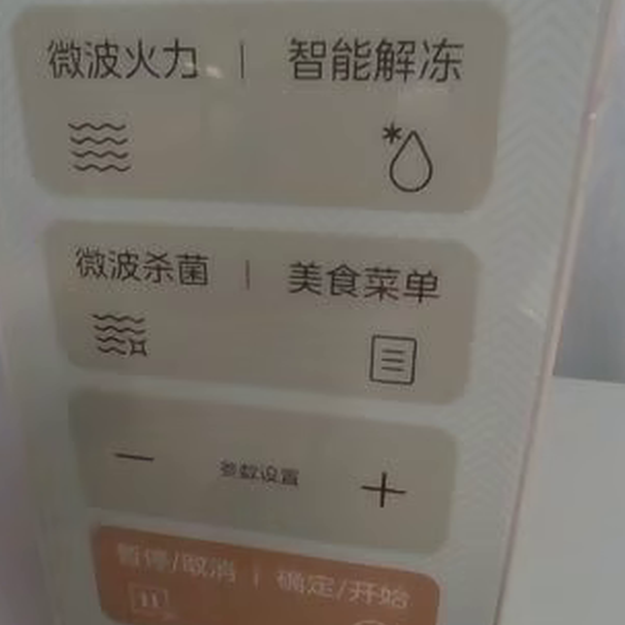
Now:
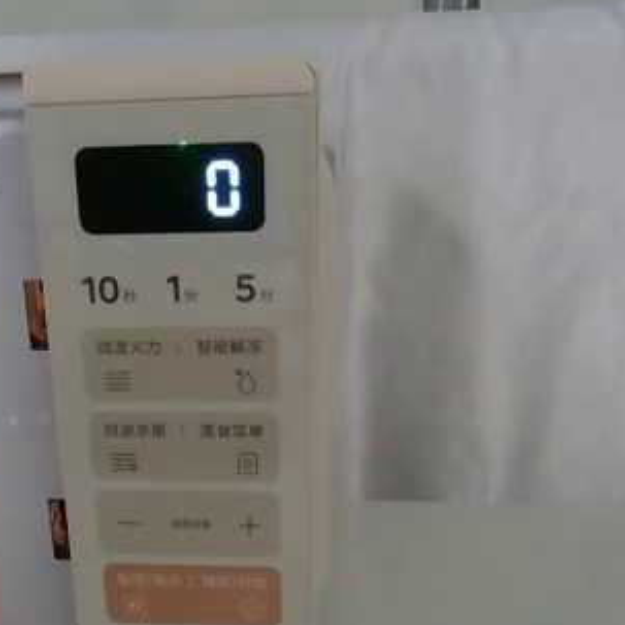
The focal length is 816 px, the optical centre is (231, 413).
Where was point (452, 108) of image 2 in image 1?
out of view
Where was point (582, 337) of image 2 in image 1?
out of view
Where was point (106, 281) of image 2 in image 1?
out of view
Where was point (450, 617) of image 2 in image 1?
out of view
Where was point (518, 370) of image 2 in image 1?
out of view
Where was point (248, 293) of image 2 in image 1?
out of view
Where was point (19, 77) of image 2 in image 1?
out of view
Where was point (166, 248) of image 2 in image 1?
out of view
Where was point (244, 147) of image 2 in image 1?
out of view
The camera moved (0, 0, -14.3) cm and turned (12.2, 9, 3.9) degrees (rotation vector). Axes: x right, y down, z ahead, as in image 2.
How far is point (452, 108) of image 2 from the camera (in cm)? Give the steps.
Same point in image 1: out of view, so can't triangulate
Depth ≈ 53.3 cm
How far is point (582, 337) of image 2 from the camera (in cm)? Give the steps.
Same point in image 1: out of view, so can't triangulate
Depth ≈ 56.9 cm
